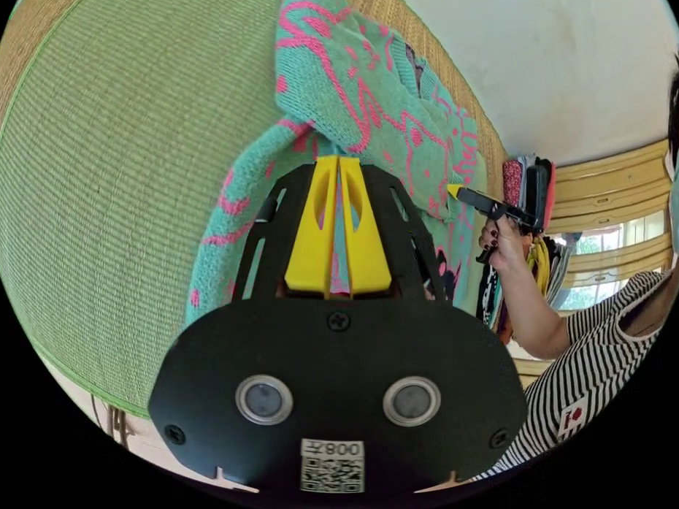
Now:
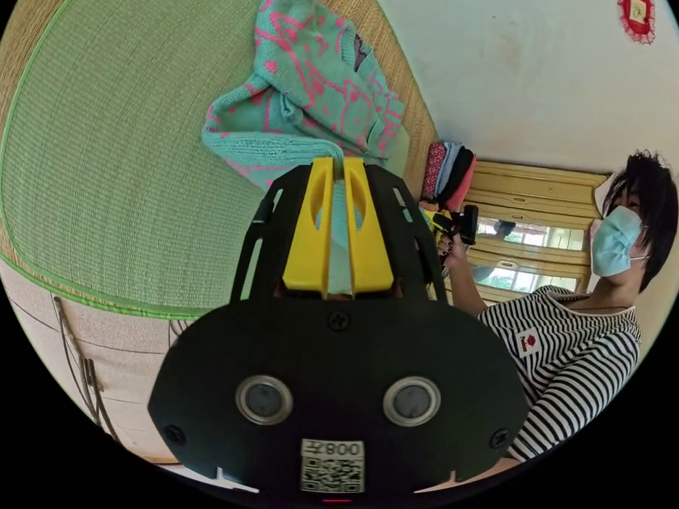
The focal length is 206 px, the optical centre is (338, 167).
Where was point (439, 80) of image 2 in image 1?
[499, 86]
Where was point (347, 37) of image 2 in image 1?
[397, 48]
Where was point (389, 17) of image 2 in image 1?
[429, 25]
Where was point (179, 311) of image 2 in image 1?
hidden
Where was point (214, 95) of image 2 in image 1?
[225, 141]
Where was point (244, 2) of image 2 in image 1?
[255, 15]
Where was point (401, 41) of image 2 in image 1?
[450, 50]
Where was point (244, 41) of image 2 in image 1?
[263, 61]
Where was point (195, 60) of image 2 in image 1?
[191, 93]
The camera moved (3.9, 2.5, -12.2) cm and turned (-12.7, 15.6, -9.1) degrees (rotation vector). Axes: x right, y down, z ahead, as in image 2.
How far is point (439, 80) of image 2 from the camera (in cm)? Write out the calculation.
Same point in image 1: (499, 86)
Lens distortion: too large to triangulate
Depth: about 78.6 cm
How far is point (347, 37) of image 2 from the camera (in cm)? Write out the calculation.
Same point in image 1: (397, 48)
Lens distortion: too large to triangulate
Depth: about 42.1 cm
